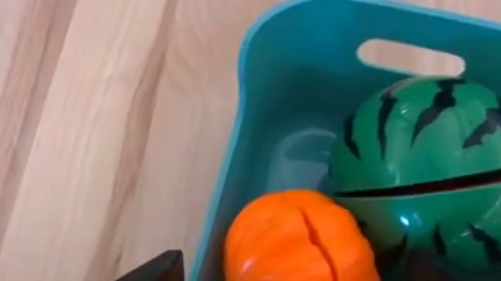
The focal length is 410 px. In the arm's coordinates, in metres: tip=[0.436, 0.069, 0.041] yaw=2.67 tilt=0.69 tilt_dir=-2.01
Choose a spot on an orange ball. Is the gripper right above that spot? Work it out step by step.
Orange ball: at (303, 276)
Spot straight below the gripper: (293, 265)
Error right in the picture ≈ 0.003 m
Error up in the picture ≈ -0.003 m
Picture right, in the arm's axes = (cos(yaw), sin(yaw)) = (cos(2.67), sin(2.67)) = (-0.891, 0.454)
Picture up, in the arm's axes = (-sin(yaw), cos(yaw)) = (-0.454, -0.891)
Move = error right × picture right + error up × picture up = 0.003 × (-0.891, 0.454) + (-0.003) × (-0.454, -0.891) = (-0.001, 0.004) m
New position = tip + move = (0.436, 0.069) + (-0.001, 0.004) = (0.435, 0.073) m
Length of the move = √((-0.001)² + 0.004²) = 0.004 m
Lined up (within 0.02 m)? 0.004 < 0.02, so yes
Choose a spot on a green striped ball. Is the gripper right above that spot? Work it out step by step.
Green striped ball: at (442, 169)
Spot straight below the gripper: (293, 265)
Error right in the picture ≈ 0.039 m
Error up in the picture ≈ 0.023 m
Picture right, in the arm's axes = (cos(yaw), sin(yaw)) = (cos(2.67), sin(2.67)) = (-0.891, 0.454)
Picture up, in the arm's axes = (-sin(yaw), cos(yaw)) = (-0.454, -0.891)
Move = error right × picture right + error up × picture up = 0.039 × (-0.891, 0.454) + 0.023 × (-0.454, -0.891) = (-0.045, -0.003) m
New position = tip + move = (0.436, 0.069) + (-0.045, -0.003) = (0.391, 0.066) m
Length of the move = √((-0.045)² + (-0.003)²) = 0.045 m
Lined up (within 0.02 m)? 0.045 ≥ 0.02, so no
